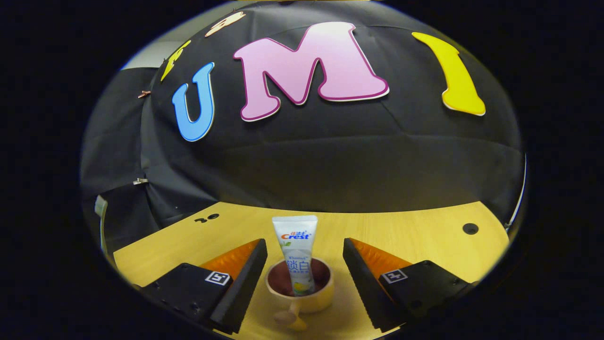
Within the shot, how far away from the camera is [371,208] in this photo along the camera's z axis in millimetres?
378

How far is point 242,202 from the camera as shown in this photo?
0.58m

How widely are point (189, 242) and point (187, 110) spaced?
0.55 meters

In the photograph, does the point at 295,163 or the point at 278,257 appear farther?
the point at 295,163

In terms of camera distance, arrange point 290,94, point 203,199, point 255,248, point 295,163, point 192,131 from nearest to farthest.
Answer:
point 255,248 < point 290,94 < point 295,163 < point 192,131 < point 203,199

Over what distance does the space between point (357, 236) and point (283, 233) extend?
0.728 feet

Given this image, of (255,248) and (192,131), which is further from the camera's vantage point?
(192,131)

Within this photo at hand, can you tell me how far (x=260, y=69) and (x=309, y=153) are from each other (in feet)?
0.93

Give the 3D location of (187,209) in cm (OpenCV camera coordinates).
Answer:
(-67.3, 23.3, 67.0)

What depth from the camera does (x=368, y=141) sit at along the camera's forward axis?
0.30 meters

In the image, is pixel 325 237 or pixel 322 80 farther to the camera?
pixel 325 237

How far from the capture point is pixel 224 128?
405mm

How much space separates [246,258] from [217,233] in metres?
0.38

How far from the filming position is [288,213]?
0.47m

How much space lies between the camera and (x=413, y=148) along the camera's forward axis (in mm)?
269

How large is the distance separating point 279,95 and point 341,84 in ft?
0.48

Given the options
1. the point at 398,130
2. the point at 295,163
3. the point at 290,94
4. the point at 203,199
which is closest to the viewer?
the point at 398,130

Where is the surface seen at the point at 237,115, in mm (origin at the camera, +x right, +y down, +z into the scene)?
(-185, -187, 370)

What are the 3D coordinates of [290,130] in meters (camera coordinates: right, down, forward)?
(-0.029, -0.118, 0.348)

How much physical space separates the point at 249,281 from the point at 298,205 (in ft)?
1.29

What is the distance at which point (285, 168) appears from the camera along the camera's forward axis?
0.41 meters

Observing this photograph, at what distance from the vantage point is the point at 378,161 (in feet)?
1.03

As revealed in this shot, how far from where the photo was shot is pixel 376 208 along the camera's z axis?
37.2cm
